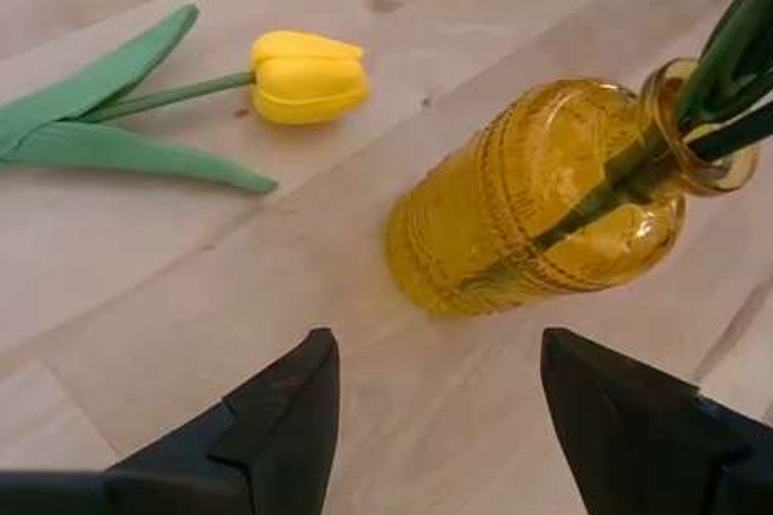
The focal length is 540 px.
Shift the hand to face the yellow tulip: how much over and up or down? -> Left by 41 millimetres; up by 53 millimetres.
Robot self-check: advance 300 millimetres in gripper direction; still short of the yellow tulip? (Y/N) -> N.
